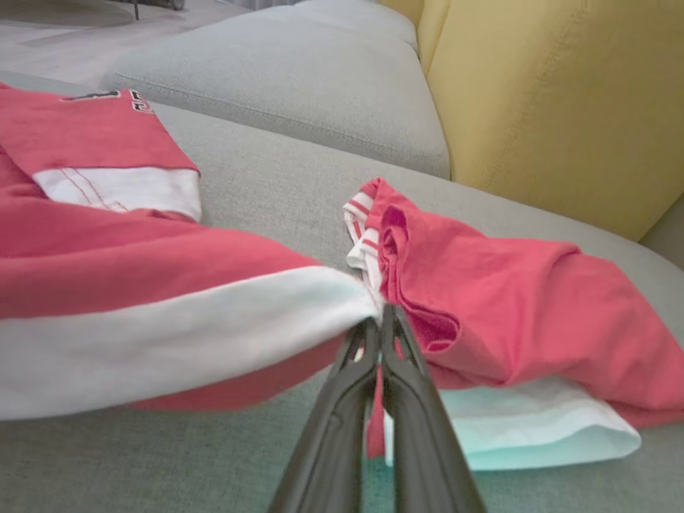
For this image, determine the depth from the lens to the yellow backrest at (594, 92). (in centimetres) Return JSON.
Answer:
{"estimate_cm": 40.8}
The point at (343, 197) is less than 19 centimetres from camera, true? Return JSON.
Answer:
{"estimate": false}
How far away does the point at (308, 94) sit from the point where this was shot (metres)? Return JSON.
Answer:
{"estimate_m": 0.560}
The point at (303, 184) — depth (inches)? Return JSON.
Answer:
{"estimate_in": 11.1}
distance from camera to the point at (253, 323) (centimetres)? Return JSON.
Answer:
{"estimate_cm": 9.1}
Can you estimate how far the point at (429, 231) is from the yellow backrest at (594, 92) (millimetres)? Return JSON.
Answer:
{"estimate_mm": 385}
